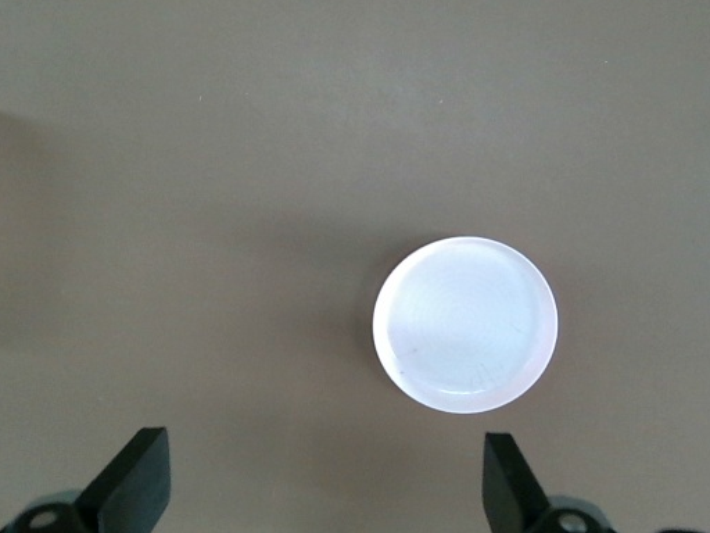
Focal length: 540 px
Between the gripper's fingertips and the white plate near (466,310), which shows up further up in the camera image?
the white plate near (466,310)
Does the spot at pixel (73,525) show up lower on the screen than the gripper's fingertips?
yes
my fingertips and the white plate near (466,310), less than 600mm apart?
yes
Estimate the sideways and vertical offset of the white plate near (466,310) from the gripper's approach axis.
right by 117mm and down by 48mm
